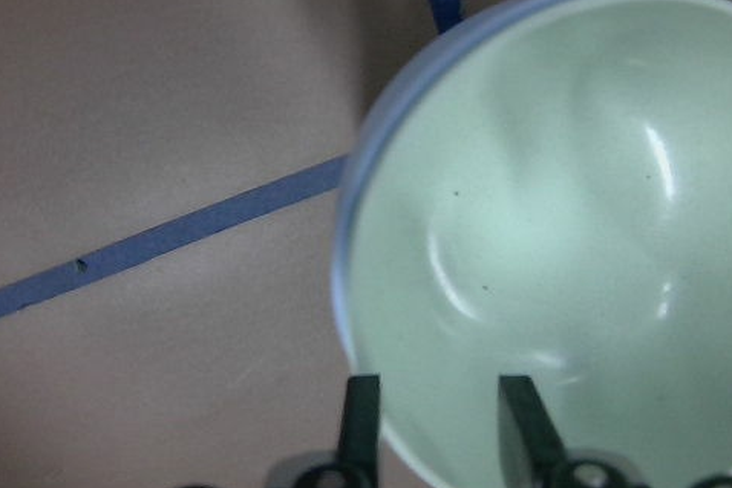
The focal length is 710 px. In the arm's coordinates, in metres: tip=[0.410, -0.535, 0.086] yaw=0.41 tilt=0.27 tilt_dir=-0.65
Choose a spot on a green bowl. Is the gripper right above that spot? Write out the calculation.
Green bowl: pixel (607, 198)
Going straight down, the gripper lands at: (400, 291)
Error right in the picture ≈ 0.070 m
Error up in the picture ≈ 0.019 m
Picture right, in the arm's axes = (cos(yaw), sin(yaw)) = (cos(0.41), sin(0.41)) = (0.917, 0.399)
Picture up, in the arm's axes = (-sin(yaw), cos(yaw)) = (-0.399, 0.917)
Move = error right × picture right + error up × picture up = 0.070 × (0.917, 0.399) + 0.019 × (-0.399, 0.917) = (0.057, 0.045) m
Goal = tip + move = (0.410, -0.535) + (0.057, 0.045) = (0.467, -0.490) m
Length of the move = √(0.057² + 0.045²) = 0.073 m
Lined up (within 0.02 m)? 0.073 ≥ 0.02, so no
